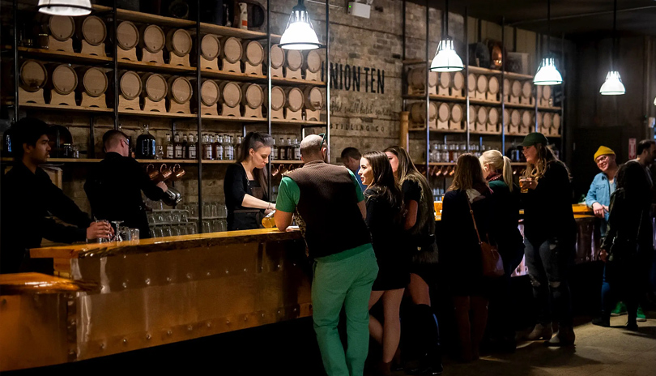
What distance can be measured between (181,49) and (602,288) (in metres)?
4.36

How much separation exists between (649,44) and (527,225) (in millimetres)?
7386

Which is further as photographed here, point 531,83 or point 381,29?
point 531,83

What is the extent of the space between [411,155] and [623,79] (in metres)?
4.81

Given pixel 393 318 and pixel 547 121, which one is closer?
pixel 393 318

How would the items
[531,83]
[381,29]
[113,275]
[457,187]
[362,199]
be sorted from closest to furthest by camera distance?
1. [113,275]
2. [362,199]
3. [457,187]
4. [381,29]
5. [531,83]

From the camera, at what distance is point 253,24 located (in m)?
6.80

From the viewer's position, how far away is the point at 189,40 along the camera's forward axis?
625 cm

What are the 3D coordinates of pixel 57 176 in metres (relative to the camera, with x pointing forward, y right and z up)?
(5.28, -2.08, 0.09)

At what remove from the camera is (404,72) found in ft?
29.3

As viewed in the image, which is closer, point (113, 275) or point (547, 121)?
point (113, 275)

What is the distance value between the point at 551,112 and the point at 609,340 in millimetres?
6211

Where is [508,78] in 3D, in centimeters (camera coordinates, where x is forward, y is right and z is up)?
(999, 263, 160)

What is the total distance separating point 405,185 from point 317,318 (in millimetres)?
1134

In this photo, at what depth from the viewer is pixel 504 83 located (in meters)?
9.68

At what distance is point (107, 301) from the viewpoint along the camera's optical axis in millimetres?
3242

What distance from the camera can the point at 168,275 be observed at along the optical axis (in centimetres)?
346

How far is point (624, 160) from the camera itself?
36.5 feet

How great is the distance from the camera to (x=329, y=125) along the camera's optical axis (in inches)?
293

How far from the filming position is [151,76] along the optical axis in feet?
19.7

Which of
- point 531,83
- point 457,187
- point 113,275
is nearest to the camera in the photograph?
point 113,275

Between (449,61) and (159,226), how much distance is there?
3037 millimetres

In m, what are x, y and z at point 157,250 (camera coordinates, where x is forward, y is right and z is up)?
(3.40, -0.85, -0.31)
